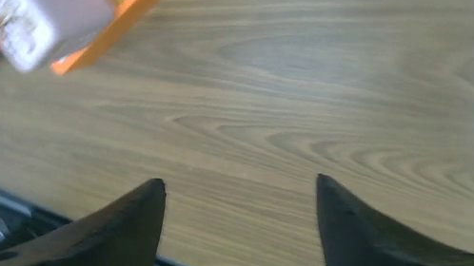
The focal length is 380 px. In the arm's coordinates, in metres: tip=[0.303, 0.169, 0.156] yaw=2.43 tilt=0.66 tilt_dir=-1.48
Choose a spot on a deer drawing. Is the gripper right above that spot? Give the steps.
Deer drawing: at (37, 0)
Where the gripper would land: (336, 93)
Error right in the picture ≈ -0.159 m
Error up in the picture ≈ 0.062 m
Picture right, in the arm's axes = (cos(yaw), sin(yaw)) = (cos(2.43), sin(2.43)) = (-0.757, 0.653)
Picture up, in the arm's axes = (-sin(yaw), cos(yaw)) = (-0.653, -0.757)
Move = error right * picture right + error up * picture up = -0.159 * (-0.757, 0.653) + 0.062 * (-0.653, -0.757) = (0.080, -0.151) m
Target = tip + move = (0.303, 0.169) + (0.080, -0.151) = (0.383, 0.018) m
Distance to move = sqrt(0.080^2 + (-0.151)^2) = 0.171 m
Lined up (within 0.02 m)? 0.171 >= 0.02, so no
